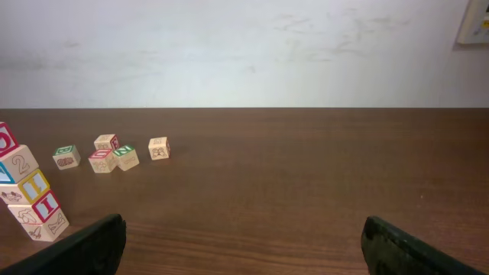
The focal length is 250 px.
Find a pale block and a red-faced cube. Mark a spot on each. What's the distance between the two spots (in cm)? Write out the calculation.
Pale block: pixel (66, 157), depth ≈ 43.5 cm
Red-faced cube: pixel (102, 160), depth ≈ 41.0 cm
Gap in the image plane ≈ 7.9 cm
Depth gap = 43.5 - 41.0 = 2.5 cm
Straight-line distance = sqrt(gap in the image plane^2 + depth gap^2) = sqrt(7.9^2 + 2.5^2) = 8.3 cm
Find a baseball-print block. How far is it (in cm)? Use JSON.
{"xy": [19, 164], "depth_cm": 26.5}
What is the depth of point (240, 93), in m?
0.621
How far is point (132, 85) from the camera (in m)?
0.650
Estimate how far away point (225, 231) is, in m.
0.302
